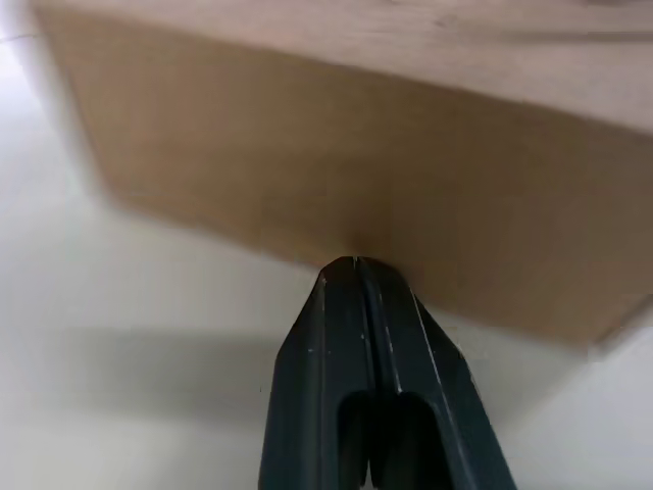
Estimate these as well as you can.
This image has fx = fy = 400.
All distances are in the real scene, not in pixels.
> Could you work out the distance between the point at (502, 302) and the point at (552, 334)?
1.4 centimetres or so.
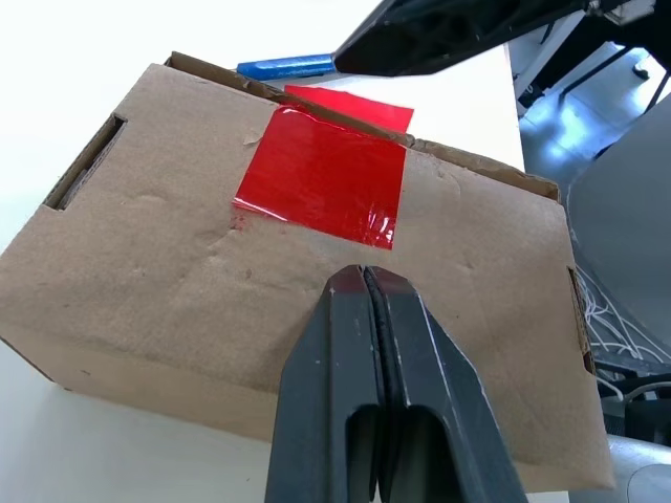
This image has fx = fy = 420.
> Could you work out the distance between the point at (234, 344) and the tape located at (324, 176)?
5.7 centimetres or so.
